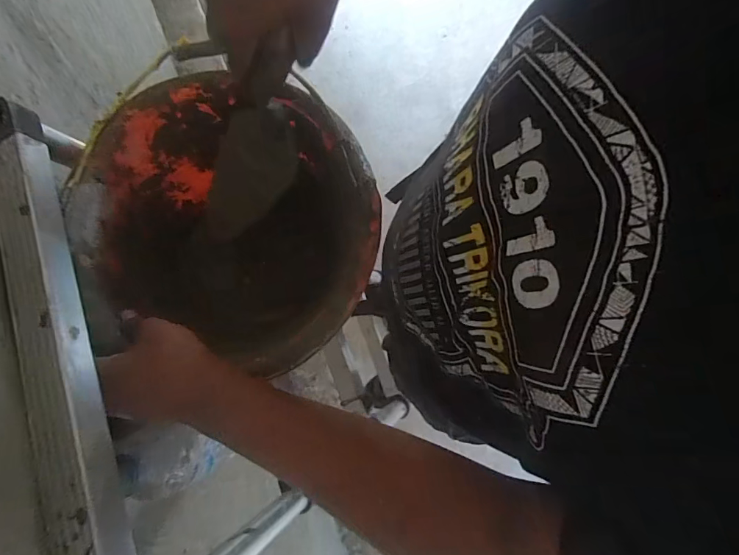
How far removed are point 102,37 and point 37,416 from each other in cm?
82.9

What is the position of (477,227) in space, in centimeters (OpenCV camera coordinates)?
(6.6, -3.1, 28.1)

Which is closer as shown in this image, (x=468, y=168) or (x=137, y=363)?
(x=468, y=168)

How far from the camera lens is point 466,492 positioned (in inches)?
13.03

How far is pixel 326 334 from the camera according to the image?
0.37 m

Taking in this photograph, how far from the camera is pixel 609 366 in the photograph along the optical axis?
0.20m

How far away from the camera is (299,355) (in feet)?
1.20

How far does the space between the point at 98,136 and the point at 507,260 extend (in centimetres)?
36.7

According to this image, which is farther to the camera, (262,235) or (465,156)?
(262,235)

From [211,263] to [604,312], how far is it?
448 millimetres

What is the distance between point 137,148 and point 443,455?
0.40m

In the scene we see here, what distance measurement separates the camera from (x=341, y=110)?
2248mm

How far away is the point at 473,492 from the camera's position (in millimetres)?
332

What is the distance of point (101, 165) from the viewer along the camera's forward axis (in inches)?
15.08

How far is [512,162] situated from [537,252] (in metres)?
0.05

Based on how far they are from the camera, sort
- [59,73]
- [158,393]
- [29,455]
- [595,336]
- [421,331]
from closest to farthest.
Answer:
[595,336] < [29,455] < [158,393] < [421,331] < [59,73]

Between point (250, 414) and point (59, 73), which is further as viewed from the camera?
point (59, 73)

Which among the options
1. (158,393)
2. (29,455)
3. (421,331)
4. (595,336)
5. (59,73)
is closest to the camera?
(595,336)

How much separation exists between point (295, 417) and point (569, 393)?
0.20 metres

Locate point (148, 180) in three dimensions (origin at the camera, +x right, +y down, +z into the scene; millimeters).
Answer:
(-239, -104, 444)

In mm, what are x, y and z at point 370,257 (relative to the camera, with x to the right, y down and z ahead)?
(-1, -17, 380)

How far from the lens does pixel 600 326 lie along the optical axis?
0.20m

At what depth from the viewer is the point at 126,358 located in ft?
1.06
